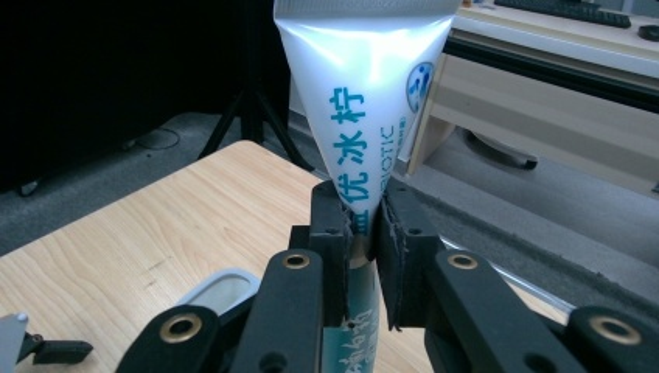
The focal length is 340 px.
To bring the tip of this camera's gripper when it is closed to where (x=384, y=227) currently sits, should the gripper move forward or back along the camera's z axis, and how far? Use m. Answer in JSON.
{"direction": "back", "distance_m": 0.026}

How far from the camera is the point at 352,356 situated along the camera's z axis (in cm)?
11.3

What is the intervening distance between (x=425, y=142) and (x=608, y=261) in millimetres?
861

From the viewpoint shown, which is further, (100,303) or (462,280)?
(100,303)

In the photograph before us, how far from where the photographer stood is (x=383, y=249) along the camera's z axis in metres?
0.090

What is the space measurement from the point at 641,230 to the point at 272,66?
1.770 meters

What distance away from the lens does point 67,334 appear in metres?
0.349

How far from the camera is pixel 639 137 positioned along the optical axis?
41.19 inches

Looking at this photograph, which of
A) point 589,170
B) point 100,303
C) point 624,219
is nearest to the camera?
point 100,303

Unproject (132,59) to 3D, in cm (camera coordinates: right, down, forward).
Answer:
(-77.8, -50.2, 133.2)

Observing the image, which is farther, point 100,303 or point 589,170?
point 589,170

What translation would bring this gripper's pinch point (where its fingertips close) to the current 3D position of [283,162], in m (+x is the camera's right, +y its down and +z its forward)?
(-0.090, -0.049, 0.494)

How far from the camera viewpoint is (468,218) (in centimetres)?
143.5

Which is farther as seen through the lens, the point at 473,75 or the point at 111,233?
the point at 473,75

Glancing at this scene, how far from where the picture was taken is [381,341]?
372mm

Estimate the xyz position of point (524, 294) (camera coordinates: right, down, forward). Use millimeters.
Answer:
(254, 141, 436)

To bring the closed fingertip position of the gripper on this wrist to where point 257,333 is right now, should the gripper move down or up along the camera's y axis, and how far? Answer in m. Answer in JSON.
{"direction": "down", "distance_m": 0.016}

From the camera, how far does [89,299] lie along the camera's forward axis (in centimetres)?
38.0

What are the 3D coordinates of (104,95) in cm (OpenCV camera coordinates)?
(-87.5, -35.4, 131.0)

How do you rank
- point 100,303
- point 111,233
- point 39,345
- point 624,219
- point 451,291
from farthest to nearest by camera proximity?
point 624,219 → point 111,233 → point 100,303 → point 39,345 → point 451,291

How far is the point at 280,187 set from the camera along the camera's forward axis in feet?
1.826

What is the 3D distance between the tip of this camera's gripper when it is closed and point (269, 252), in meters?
0.361

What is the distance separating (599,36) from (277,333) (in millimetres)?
1363

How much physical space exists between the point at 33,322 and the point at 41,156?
3.861 ft

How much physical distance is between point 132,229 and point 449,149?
1678 millimetres

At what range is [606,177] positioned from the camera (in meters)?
1.156

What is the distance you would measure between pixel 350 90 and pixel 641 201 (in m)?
2.180
